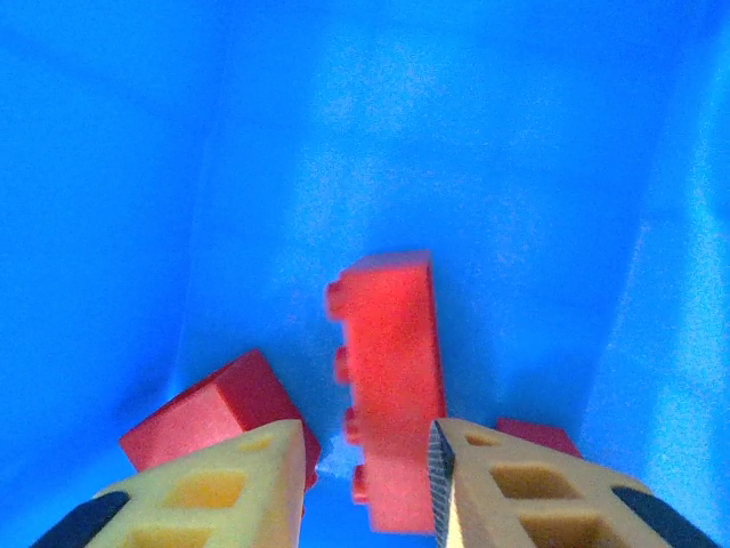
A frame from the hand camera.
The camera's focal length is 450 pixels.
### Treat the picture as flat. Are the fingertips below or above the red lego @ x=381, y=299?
below

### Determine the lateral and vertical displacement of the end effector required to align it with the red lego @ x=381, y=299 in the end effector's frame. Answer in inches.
0.1 inches to the right / 0.9 inches up

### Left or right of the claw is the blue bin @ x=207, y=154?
left

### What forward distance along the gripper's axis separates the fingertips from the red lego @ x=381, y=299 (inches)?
0.9 inches

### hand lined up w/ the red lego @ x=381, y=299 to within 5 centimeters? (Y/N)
Y

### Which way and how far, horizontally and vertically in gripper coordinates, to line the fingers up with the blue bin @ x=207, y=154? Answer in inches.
1.9 inches to the left / 1.8 inches up

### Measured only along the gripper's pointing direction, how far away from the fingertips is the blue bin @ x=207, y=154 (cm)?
7.2 centimeters

